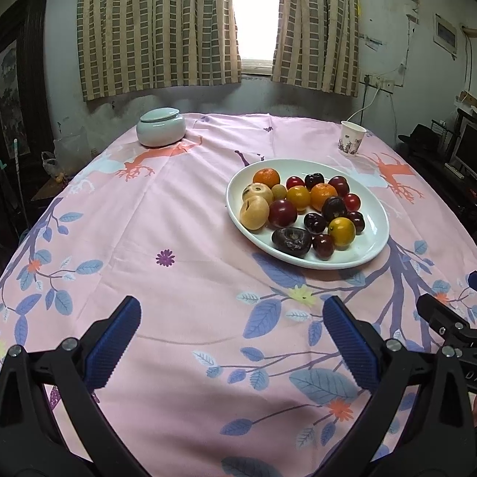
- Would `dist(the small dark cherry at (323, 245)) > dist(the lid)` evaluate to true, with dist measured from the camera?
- no
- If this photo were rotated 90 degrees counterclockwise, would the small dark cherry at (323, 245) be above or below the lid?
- above
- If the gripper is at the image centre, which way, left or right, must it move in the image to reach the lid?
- left
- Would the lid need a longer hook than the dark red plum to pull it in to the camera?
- yes
